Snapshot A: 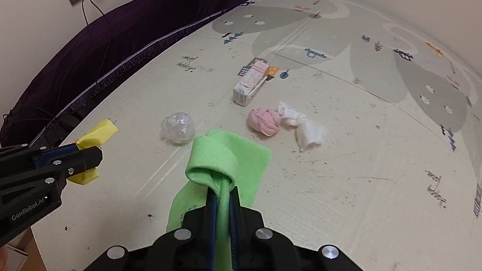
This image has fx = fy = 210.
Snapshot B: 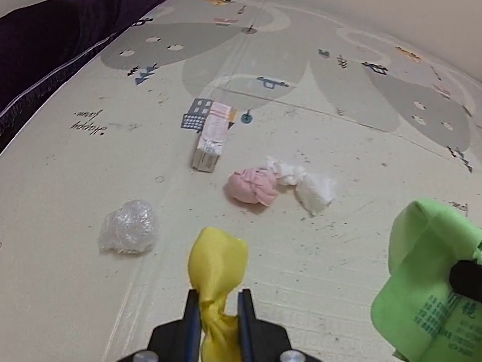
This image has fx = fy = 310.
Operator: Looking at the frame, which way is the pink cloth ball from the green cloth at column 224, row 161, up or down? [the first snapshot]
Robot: up
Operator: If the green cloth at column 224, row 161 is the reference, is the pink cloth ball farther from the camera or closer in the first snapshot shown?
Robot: farther
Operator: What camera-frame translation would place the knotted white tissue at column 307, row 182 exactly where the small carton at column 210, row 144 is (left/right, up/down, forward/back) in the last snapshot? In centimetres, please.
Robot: left 15.0 centimetres / up 5.8 centimetres / back 0.2 centimetres
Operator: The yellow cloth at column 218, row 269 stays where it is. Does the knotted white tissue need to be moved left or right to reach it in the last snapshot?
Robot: left
